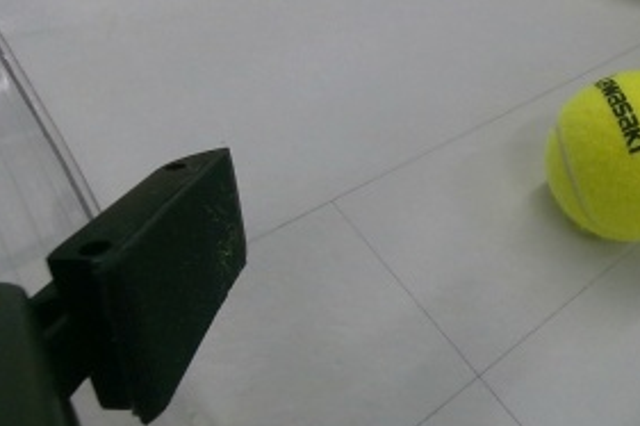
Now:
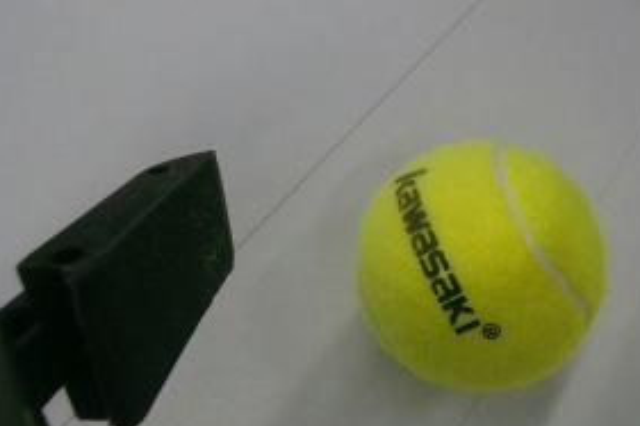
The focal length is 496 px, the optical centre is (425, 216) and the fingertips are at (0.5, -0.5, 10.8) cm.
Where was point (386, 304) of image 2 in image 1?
[581, 139]
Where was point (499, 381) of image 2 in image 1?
out of view
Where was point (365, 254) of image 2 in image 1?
[569, 115]
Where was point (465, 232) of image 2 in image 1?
out of view
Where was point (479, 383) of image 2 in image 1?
[632, 207]
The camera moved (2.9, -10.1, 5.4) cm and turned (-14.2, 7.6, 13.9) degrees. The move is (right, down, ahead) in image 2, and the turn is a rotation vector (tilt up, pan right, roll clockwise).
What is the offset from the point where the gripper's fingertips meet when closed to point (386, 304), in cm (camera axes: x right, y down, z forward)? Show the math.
Same point in image 1: (581, 139)
Lens distortion: small
Without the rotation = (581, 139) rotated by (14.2, -7.6, -13.9) degrees = (482, -19)
Parallax in y = -19 - 304 = -323 px
Pixels from centre = -19 - 216 = -235 px
Depth = (focal length × move down - pixels from centre × move ahead) / parallax = (496 × (-10.1) - (-235) × 5.4) / (-323) = (-5009.6 - (-1269)) / (-323) = -3740.6 / (-323) = 11.6 cm
Right of the camera = (x - centre x) × depth / focal length = (386 - 425) × 11.6 / 496 = -0.9 cm
Down from the camera = (y - centre y) × depth / focal length = (304 - 216) × 11.6 / 496 = 2.1 cm
Offset = (right, down, depth) - fingertips = (-0.9, 2.1, 11.6) - (0.5, -0.5, 10.8) = (-1.4, 2.6, 0.8) cm
Would closing now pinch that exact spot? no
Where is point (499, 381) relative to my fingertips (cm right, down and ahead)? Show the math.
Same point in image 1: out of view, so can't triangulate
Estimated depth ≈ 11.6 cm
Right of the camera = (x - centre x) × depth / focal length = (499 - 425) × 11.6 / 496 = 1.7 cm
Down from the camera = (y - centre y) × depth / focal length = (381 - 216) × 11.6 / 496 = 3.9 cm
Offset = (right, down, depth) - fingertips = (1.7, 3.9, 11.6) - (0.5, -0.5, 10.8) = (1.2, 4.4, 0.8) cm
Would closing now pinch that exact spot? no
